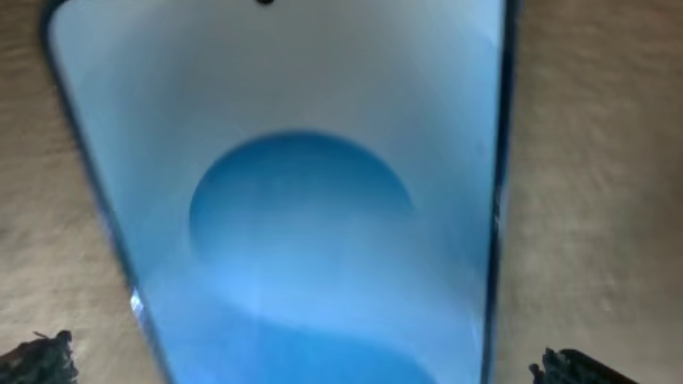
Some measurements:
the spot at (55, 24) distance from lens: 7.8cm
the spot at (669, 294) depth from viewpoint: 11.9cm
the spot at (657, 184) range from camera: 10.6cm
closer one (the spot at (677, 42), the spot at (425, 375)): The spot at (677, 42)
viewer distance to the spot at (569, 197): 10.7cm
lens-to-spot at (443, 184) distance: 9.3cm
